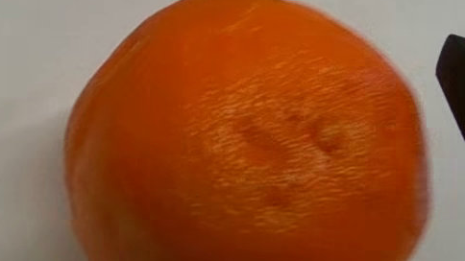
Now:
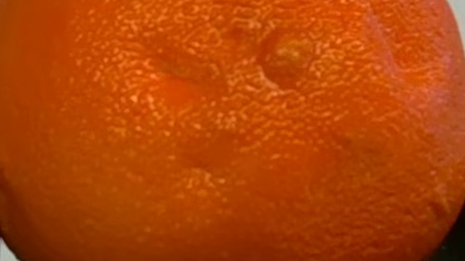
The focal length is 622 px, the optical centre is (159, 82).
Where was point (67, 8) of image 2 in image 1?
moved
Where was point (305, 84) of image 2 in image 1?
moved
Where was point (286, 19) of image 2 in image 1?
moved
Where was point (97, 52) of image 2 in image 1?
moved
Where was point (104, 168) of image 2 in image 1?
moved
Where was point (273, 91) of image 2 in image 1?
moved
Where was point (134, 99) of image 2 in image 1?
moved
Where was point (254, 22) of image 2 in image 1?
moved
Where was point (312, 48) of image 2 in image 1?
moved
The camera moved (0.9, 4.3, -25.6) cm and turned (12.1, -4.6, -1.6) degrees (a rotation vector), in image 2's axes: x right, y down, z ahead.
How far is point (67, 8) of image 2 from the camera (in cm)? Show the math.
In image 1: it moved, so can't triangulate
Depth ~ 7.0 cm
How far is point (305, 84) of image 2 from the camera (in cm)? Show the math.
In image 1: it moved, so can't triangulate
Depth ~ 6.5 cm
